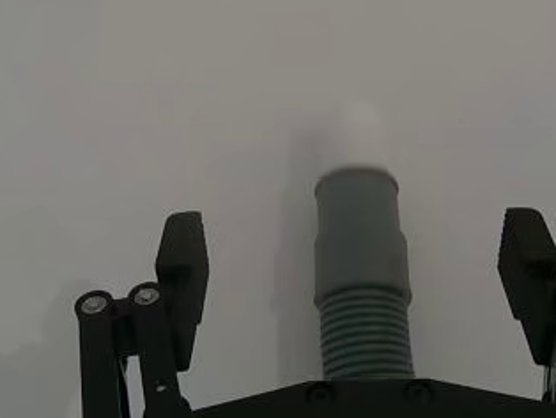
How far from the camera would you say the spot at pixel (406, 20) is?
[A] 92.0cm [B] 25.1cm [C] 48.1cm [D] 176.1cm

B

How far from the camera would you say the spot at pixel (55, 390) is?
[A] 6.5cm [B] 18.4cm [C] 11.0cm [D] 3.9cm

B

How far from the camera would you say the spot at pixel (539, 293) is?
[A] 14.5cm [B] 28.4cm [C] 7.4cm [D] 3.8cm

A

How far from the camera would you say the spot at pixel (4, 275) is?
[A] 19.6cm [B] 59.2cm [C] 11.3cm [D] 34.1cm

A

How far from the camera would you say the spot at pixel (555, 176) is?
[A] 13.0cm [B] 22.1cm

B

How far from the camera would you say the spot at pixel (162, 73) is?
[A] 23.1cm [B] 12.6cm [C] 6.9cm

A

